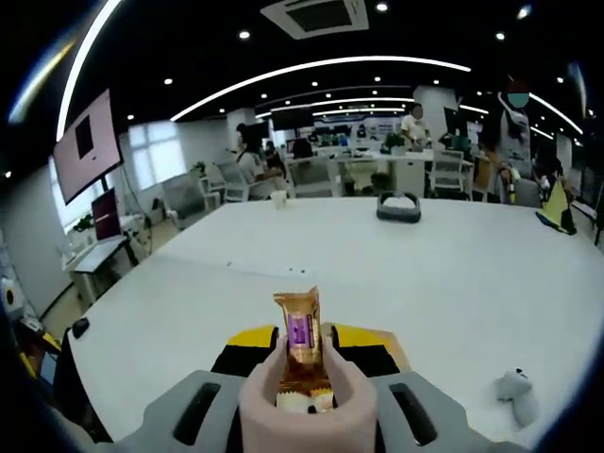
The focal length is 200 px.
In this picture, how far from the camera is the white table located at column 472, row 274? 0.36m
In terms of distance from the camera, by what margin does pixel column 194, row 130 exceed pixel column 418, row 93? 0.97m
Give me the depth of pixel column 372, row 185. 3.42m
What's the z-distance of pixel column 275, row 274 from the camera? 0.49m
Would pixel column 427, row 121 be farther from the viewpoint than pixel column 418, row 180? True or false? true
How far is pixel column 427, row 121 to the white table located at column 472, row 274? 5.27m
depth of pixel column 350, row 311 0.35m
